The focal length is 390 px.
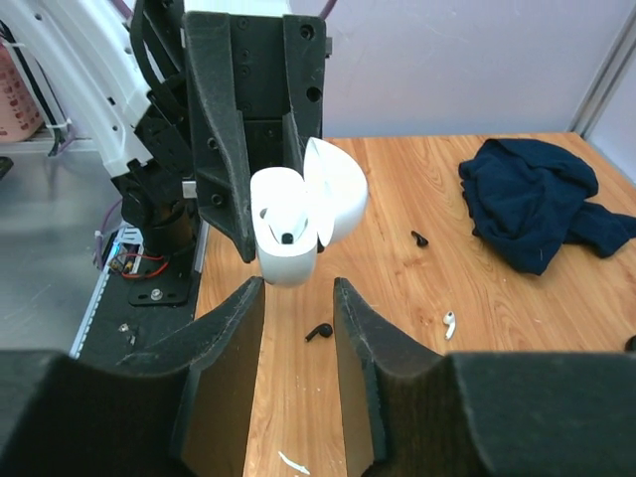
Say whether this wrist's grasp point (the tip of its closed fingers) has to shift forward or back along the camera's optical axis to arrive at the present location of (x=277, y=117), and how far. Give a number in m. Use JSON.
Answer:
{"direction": "forward", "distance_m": 0.061}

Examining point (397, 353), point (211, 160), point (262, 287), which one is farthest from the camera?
point (211, 160)

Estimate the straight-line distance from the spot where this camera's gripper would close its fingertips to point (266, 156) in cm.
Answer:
9.4

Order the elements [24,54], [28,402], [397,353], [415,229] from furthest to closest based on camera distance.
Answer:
1. [24,54]
2. [415,229]
3. [397,353]
4. [28,402]

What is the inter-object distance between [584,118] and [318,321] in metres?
0.712

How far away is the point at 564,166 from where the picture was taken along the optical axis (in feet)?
1.879

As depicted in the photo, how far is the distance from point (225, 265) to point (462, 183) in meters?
0.391

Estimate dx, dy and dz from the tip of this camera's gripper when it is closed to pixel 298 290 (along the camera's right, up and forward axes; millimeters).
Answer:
(-14, -49, 338)

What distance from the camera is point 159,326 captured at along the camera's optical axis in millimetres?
444

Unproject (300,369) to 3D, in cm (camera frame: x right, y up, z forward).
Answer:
(-1.6, -14.3, 41.3)

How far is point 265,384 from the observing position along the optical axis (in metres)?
0.401

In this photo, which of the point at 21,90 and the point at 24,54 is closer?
the point at 24,54

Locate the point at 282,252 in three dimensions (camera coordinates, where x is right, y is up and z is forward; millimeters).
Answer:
(-10, -5, 123)

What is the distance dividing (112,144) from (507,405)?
43.7 cm

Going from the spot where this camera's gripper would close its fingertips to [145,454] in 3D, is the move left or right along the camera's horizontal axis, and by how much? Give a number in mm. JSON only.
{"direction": "left", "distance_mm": 17}

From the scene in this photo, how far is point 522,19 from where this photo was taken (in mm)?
647

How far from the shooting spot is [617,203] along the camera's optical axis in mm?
622

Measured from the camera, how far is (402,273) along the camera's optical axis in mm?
510

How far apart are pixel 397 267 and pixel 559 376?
493mm

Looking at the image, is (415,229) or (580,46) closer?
(415,229)

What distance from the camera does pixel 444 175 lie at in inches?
26.22

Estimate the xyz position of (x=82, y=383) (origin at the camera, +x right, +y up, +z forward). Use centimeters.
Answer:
(-2.3, -1.5, 3.9)

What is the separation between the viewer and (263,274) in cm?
13.6

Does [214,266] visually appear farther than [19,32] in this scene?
Yes

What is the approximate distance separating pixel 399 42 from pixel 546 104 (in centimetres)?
33.8

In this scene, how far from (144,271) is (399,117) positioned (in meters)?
0.543

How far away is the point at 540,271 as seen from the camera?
18.87 inches
